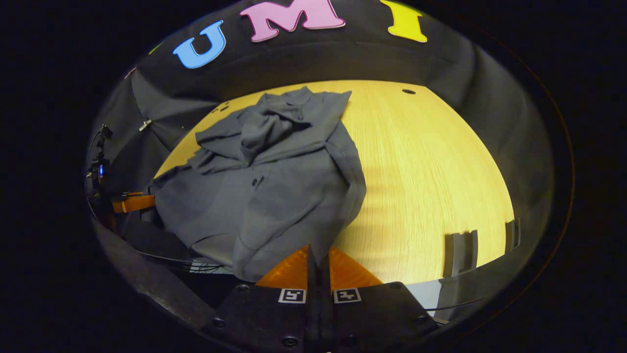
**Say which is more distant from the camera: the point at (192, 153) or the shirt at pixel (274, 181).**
The point at (192, 153).

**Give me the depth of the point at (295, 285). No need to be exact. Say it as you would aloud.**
Eight centimetres.

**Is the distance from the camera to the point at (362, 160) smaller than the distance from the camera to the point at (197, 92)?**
Yes.

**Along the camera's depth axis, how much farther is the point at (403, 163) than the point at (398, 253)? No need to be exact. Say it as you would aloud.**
Eight centimetres.

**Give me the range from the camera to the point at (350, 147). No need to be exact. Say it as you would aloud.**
Twenty-seven centimetres.

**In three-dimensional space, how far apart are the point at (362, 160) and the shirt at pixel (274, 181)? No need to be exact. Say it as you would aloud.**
Fifteen centimetres.

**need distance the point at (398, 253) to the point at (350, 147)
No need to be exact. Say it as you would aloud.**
Twenty-one centimetres.

